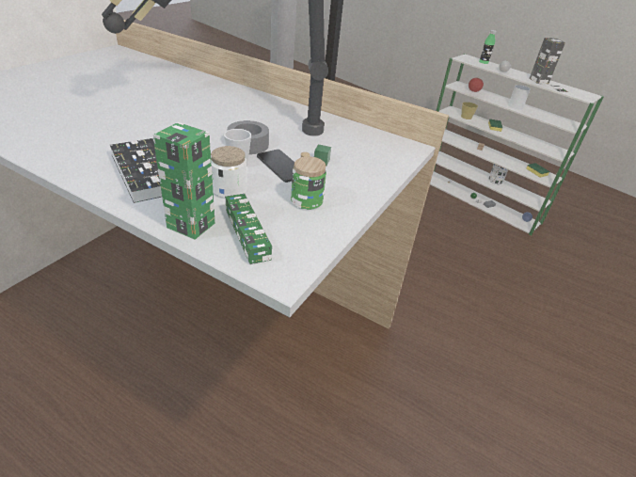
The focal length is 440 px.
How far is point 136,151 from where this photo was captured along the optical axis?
1.12 meters

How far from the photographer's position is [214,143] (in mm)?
1251

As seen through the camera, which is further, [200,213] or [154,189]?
[154,189]

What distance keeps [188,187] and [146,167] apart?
11.26 inches

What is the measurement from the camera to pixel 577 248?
7.995 ft

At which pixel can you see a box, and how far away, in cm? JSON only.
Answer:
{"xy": [185, 179], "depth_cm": 83.1}

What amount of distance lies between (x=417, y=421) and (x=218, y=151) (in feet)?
3.79

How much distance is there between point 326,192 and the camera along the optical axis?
1.10 metres

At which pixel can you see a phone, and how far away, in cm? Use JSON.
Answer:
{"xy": [278, 164], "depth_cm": 117.4}

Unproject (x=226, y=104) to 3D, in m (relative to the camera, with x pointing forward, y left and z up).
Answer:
(1.468, 0.305, 0.445)

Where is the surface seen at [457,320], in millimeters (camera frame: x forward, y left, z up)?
(1949, -612, -357)

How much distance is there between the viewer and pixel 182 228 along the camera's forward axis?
914 millimetres

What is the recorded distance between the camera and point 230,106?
145.9 cm

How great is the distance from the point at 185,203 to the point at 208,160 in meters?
0.10

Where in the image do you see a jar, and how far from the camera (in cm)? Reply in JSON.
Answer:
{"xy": [308, 182], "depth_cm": 98.4}

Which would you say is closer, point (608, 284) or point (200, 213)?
point (200, 213)

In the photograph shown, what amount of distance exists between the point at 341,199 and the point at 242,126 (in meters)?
0.40

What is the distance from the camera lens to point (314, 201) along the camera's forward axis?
102.0 centimetres

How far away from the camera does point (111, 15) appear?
1.09 metres

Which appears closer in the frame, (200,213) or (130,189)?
(200,213)
